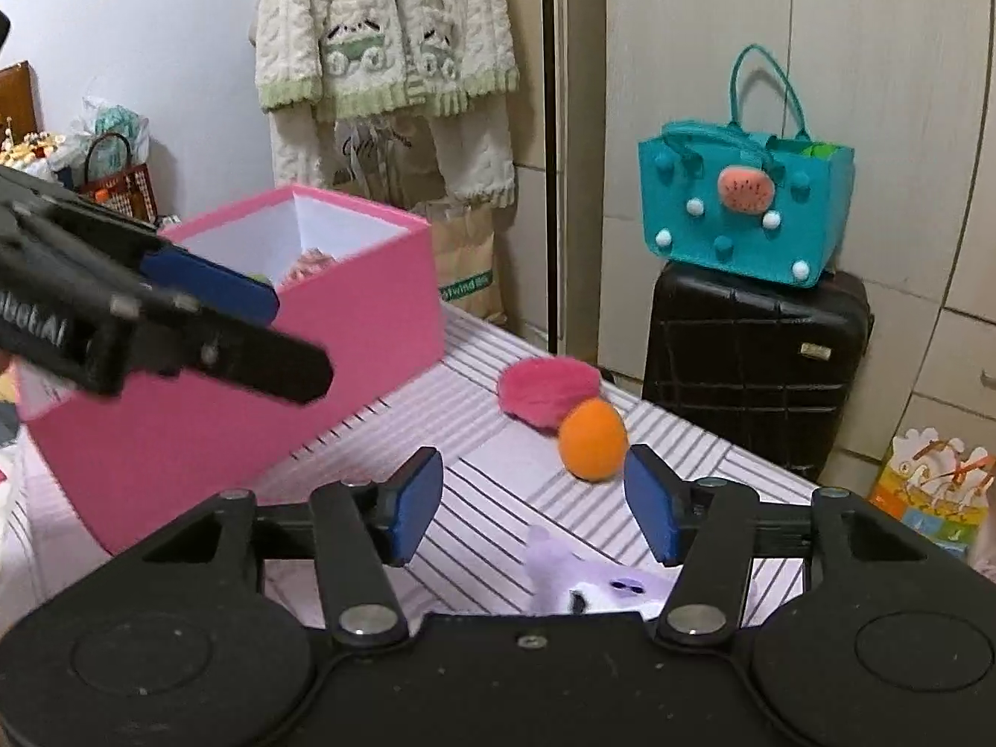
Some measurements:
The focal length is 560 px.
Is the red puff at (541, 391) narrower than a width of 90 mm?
Yep
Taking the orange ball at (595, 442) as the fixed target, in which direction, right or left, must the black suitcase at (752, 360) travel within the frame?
left
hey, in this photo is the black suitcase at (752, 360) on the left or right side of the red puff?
right
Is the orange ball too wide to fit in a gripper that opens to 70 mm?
Nope
